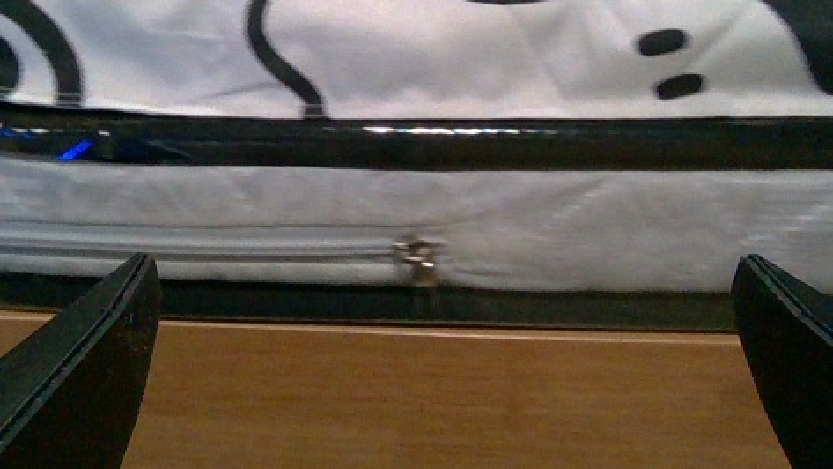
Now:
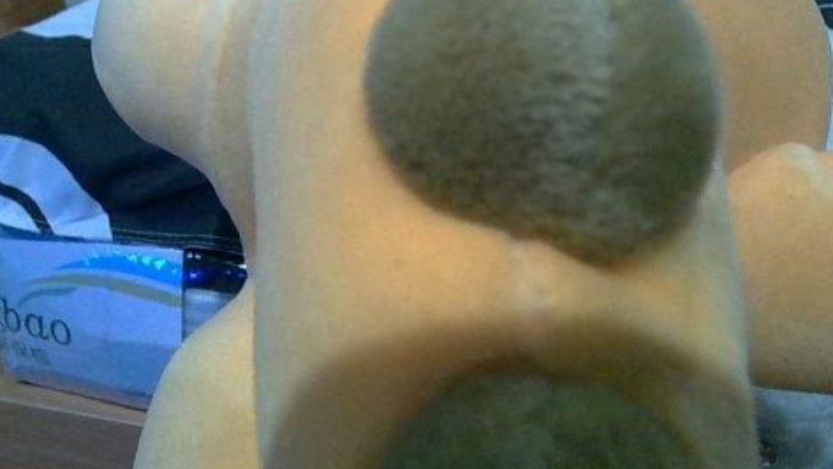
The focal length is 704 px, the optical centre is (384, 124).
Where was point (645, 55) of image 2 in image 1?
moved
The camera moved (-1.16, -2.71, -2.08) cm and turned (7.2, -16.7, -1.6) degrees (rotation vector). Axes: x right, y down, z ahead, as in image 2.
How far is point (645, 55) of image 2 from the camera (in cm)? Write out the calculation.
Same point in image 1: it moved, so can't triangulate
Estimated depth ≈ 7.3 cm
